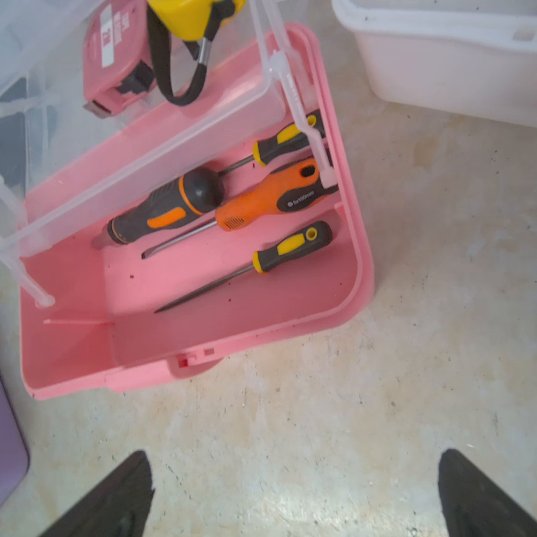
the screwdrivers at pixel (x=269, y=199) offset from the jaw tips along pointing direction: 0.140 m
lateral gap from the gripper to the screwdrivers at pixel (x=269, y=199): left by 0.021 m
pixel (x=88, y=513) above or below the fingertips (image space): below
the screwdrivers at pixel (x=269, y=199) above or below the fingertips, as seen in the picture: above
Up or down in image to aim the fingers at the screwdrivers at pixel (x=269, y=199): up
